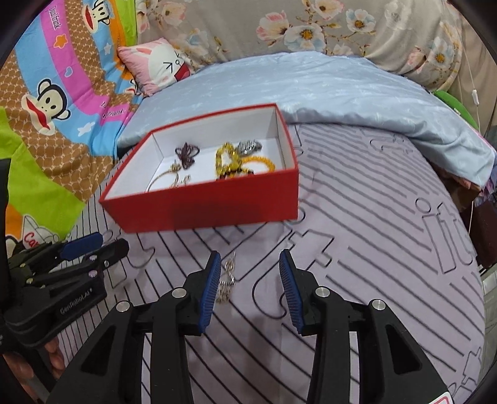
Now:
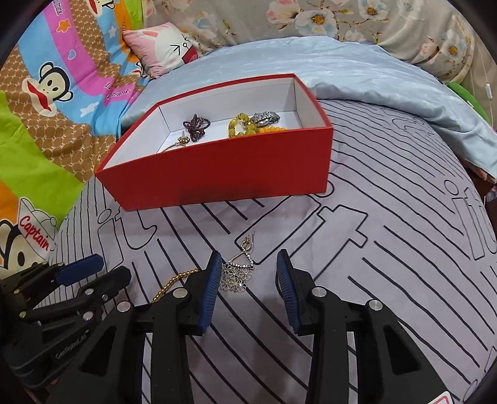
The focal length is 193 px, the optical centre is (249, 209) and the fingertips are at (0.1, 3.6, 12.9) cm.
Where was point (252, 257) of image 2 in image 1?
[233, 275]
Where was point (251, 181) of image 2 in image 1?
[232, 212]
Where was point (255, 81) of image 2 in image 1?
[240, 111]
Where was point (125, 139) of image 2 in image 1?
[123, 168]
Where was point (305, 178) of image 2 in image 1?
[279, 208]
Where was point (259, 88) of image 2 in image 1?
[244, 118]
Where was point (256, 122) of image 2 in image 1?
[240, 151]
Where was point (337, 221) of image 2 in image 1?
[306, 244]
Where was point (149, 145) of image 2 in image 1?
[145, 172]
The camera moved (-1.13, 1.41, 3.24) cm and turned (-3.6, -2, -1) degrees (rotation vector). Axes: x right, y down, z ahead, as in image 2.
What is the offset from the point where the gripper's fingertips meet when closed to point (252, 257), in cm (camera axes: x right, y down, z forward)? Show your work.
Same point in image 1: (233, 275)
Lens distortion: small
Corrected for the turn = (233, 275) rotated by (3.6, 2, 1) degrees = (239, 261)
Parallax in x = 239 − 252 = -13 px
Pixels from centre = 239 − 249 = -10 px
Depth = (focal length × move right − pixels from centre × move ahead) / parallax = (193 × (-1.13) − (-10) × 3.24) / (-13) = (-218.09 − (-32.4)) / (-13) = -185.69 / (-13) = 14.3 cm
Right of the camera = (x − centre x) × depth / focal length = (252 − 249) × 14.3 / 193 = 0.2 cm
Down from the camera = (y − centre y) × depth / focal length = (257 − 209) × 14.3 / 193 = 3.6 cm
From the fingertips = (right, down, depth) − fingertips = (0.2, 3.6, 14.3) − (0.1, 3.6, 12.9) = (0.1, 0.0, 1.4) cm
Between the fingers? maybe
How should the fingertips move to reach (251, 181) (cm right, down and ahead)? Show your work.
Same point in image 1: (232, 212)
Lens distortion: small
Corrected for the turn = (232, 212) rotated by (3.6, 2, 1) degrees = (239, 200)
Parallax in y = 200 − 181 = 19 px
Pixels from centre = 200 − 209 = -9 px
Depth = (focal length × move down − pixels from centre × move ahead) / parallax = (193 × 1.41 − (-9) × 3.24) / 19 = (272.13 − (-29.16)) / 19 = 301.29 / 19 = 15.9 cm
Right of the camera = (x − centre x) × depth / focal length = (251 − 249) × 15.9 / 193 = 0.2 cm
Down from the camera = (y − centre y) × depth / focal length = (181 − 209) × 15.9 / 193 = -2.3 cm
From the fingertips = (right, down, depth) − fingertips = (0.2, -2.3, 15.9) − (0.1, 3.6, 12.9) = (0.1, -5.9, 3.0) cm
Between the fingers? no
